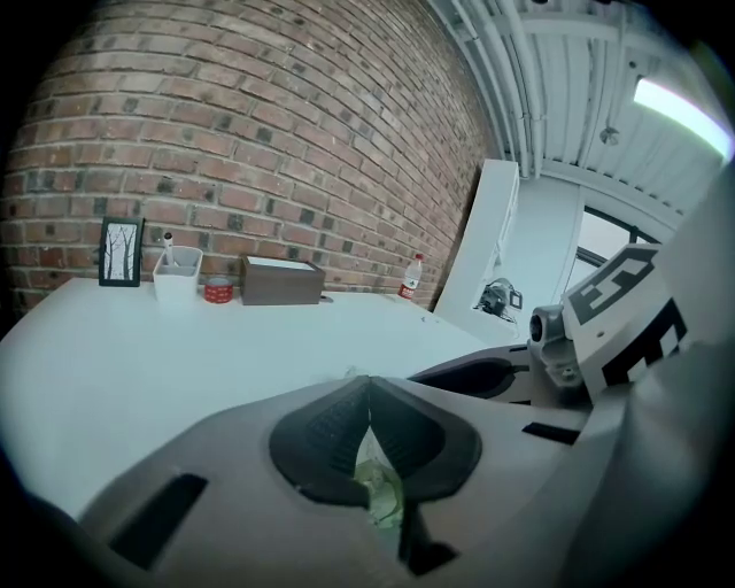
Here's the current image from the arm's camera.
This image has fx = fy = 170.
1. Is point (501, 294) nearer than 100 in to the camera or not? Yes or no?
yes
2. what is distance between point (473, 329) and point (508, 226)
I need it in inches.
34.6 in
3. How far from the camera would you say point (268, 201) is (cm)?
38.7 cm
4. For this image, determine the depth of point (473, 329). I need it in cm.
111.0 cm
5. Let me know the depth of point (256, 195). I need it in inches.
14.2 in
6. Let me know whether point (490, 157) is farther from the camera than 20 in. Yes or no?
yes
